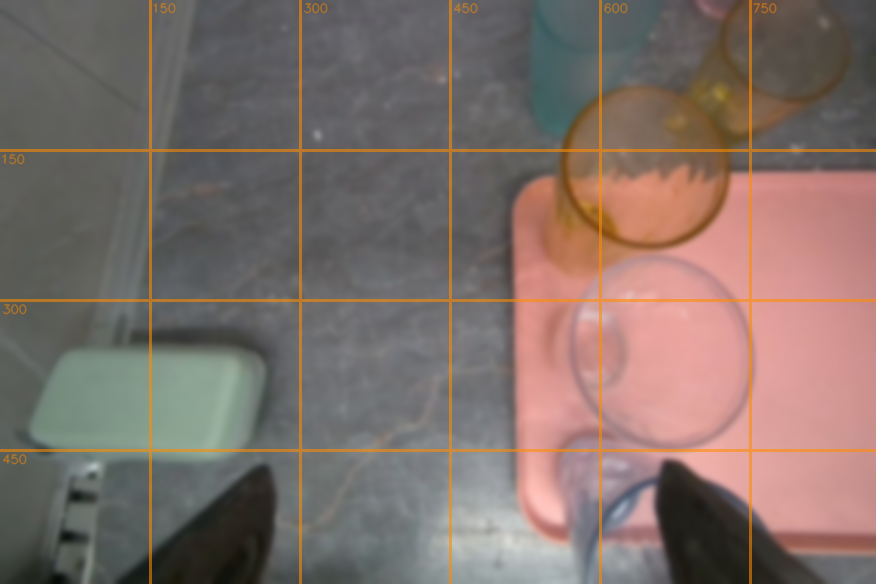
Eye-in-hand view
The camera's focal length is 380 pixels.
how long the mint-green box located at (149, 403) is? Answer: The physical length of the mint-green box located at (149, 403) comes to roughly 172 mm.
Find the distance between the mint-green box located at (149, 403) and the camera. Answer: The range from the camera to the mint-green box located at (149, 403) is 282 mm.
